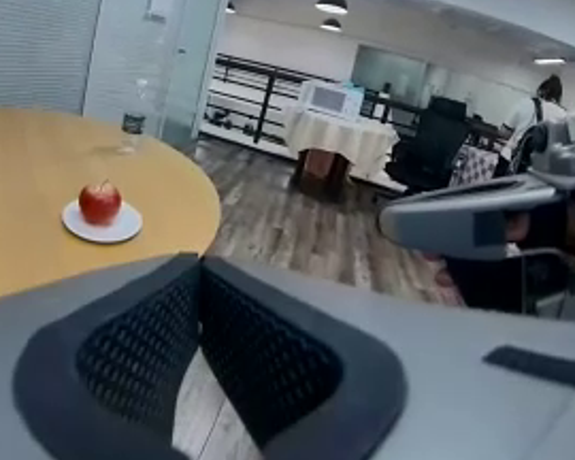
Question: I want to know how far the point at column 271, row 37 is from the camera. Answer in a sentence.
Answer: The scene depth at the point at column 271, row 37 is 4.30 m.

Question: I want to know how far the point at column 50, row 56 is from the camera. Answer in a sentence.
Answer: The scene depth at the point at column 50, row 56 is 1.03 m.

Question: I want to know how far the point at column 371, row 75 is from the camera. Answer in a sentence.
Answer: The scene depth at the point at column 371, row 75 is 4.50 m.

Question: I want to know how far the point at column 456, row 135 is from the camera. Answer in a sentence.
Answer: The scene depth at the point at column 456, row 135 is 2.87 m.

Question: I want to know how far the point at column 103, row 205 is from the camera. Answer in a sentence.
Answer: The scene depth at the point at column 103, row 205 is 0.52 m.

